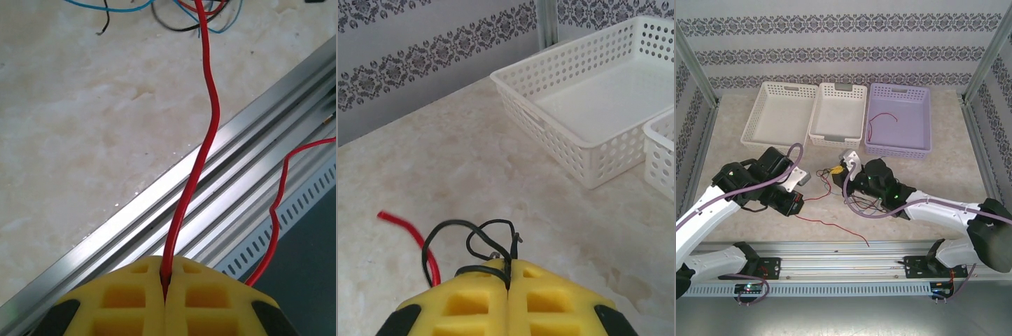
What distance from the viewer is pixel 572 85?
0.538 m

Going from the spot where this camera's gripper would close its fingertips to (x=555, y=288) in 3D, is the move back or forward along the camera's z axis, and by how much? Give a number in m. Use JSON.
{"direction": "back", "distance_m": 0.022}

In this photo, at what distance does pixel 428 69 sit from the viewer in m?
0.632

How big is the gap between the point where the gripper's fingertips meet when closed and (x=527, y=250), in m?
0.217

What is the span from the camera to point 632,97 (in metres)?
0.473

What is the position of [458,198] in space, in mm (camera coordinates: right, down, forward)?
(-65, 42, 378)

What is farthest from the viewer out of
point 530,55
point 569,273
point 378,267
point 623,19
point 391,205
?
point 530,55

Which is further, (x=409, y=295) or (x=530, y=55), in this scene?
(x=530, y=55)

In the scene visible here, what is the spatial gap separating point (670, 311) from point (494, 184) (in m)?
0.241

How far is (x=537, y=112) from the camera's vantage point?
0.349 metres

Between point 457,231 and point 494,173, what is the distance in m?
0.105

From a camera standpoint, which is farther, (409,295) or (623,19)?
(623,19)

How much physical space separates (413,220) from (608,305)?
337 millimetres

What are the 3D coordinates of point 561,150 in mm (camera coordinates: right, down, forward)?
(71, -23, 358)

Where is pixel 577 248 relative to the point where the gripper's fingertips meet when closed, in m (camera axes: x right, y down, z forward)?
(0.076, 0.049, 0.199)

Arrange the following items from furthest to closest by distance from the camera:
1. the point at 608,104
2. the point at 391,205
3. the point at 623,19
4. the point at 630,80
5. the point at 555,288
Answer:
the point at 623,19
the point at 630,80
the point at 608,104
the point at 391,205
the point at 555,288

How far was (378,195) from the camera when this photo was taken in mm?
412

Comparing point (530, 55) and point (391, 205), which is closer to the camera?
point (391, 205)

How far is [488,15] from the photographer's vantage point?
0.653 metres

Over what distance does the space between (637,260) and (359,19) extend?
60.1cm

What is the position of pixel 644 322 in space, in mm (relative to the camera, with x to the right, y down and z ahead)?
(119, 132, 231)

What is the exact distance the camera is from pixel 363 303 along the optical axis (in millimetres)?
290

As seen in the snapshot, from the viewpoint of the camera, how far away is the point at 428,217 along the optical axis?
0.362 metres

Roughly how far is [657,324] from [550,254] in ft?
0.363

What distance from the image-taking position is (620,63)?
0.562 m

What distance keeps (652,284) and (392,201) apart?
339 millimetres

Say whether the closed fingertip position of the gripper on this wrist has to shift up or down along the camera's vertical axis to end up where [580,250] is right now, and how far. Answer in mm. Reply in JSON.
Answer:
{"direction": "down", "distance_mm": 51}
